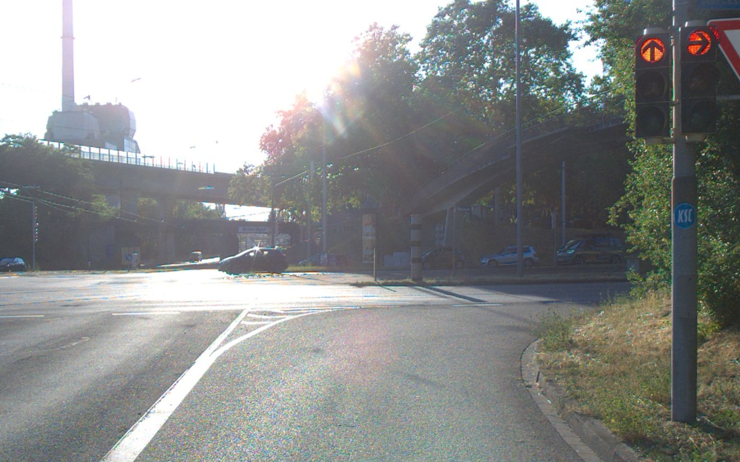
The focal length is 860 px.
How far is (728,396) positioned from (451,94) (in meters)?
66.3

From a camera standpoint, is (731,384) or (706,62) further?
(731,384)

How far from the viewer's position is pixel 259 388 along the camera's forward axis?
909cm

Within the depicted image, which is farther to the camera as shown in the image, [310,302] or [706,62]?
[310,302]

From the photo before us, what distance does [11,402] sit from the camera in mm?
8240

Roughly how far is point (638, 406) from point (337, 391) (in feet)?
10.8

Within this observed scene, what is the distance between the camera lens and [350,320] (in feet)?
58.2

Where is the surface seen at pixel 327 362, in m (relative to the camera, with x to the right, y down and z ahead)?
(-0.56, 1.65, 11.25)

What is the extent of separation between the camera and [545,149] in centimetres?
4855

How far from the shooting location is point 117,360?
37.2 feet

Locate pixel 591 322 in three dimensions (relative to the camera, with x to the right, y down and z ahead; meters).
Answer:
(3.81, 1.51, 14.94)

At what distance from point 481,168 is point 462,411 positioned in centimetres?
4982

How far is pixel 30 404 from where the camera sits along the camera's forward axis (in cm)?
804

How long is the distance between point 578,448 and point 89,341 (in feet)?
30.0

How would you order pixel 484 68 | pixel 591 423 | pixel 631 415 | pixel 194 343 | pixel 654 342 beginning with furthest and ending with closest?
pixel 484 68 > pixel 194 343 > pixel 654 342 > pixel 591 423 > pixel 631 415

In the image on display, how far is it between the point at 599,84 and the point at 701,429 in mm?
76746

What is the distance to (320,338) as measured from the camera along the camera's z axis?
14.2 meters

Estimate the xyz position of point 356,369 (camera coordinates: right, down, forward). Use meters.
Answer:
(-0.16, 1.64, 10.63)

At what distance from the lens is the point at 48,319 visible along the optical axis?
57.0 ft

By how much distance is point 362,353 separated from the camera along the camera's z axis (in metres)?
12.3

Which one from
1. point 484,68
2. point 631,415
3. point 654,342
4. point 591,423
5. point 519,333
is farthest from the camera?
point 484,68

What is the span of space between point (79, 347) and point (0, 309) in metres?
8.88
